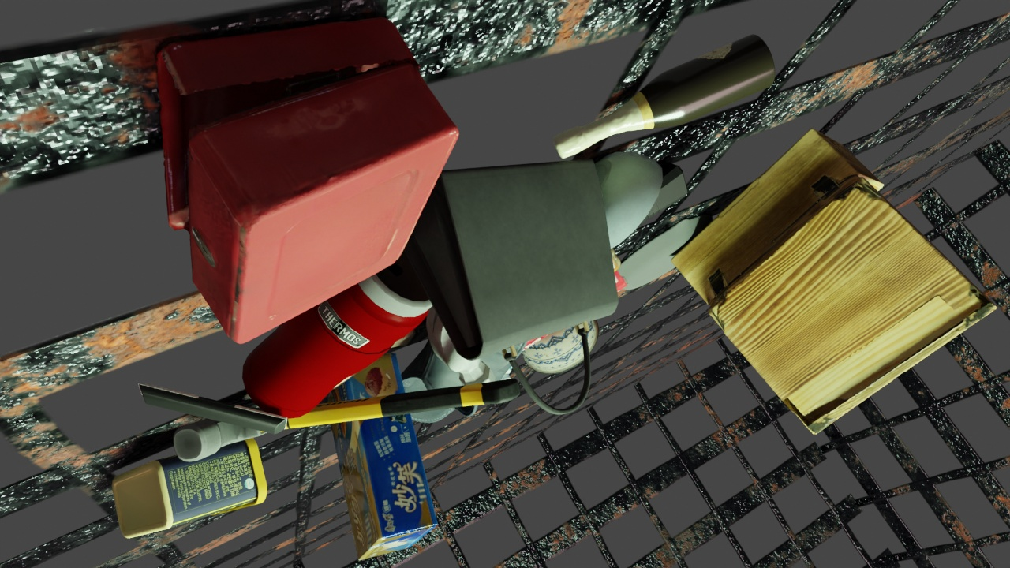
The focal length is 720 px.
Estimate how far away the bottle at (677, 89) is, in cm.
59.7
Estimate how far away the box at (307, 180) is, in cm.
39.4
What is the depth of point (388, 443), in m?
0.824
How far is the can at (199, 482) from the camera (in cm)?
77.2
